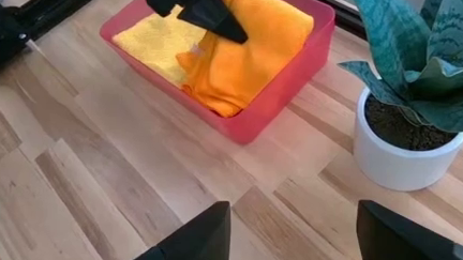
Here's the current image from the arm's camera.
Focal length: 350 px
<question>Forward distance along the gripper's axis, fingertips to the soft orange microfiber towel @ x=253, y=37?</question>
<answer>0.296 meters</answer>
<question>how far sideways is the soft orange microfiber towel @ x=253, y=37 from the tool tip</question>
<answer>left by 0.025 meters</answer>
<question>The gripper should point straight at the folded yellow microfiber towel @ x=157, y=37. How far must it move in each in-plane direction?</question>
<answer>left by 0.163 meters; up by 0.041 meters</answer>
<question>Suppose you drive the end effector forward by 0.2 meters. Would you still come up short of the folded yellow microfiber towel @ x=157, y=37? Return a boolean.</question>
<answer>true</answer>
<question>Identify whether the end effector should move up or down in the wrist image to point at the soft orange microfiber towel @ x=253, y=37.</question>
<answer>up</answer>
